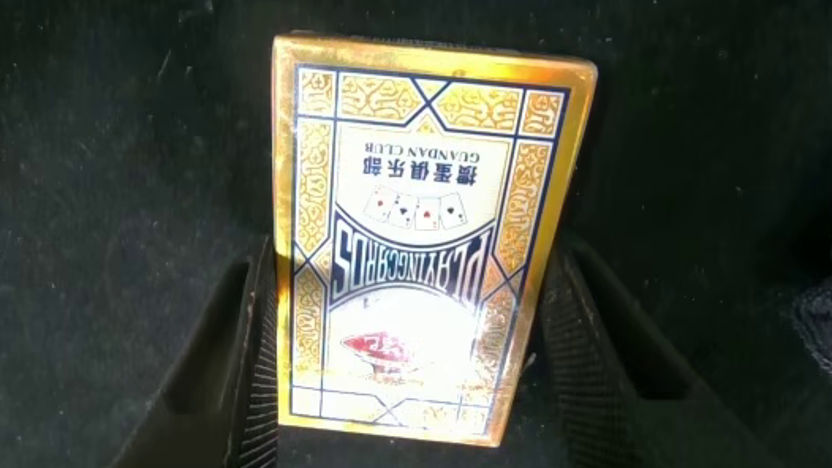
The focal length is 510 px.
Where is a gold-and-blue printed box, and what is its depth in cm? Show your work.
Position in the image: (424, 244)
Edges: (273, 226), (549, 255)
Span in the image = √((549 − 273)² + (255 − 226)²) = 278 px
Actual span ≈ 6.1 cm
Depth = focal length × actual span / span in the image = 510 × 6.1 / 278 = 11.2 cm
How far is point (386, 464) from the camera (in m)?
0.155
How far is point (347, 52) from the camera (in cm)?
9.8
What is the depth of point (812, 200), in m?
0.114
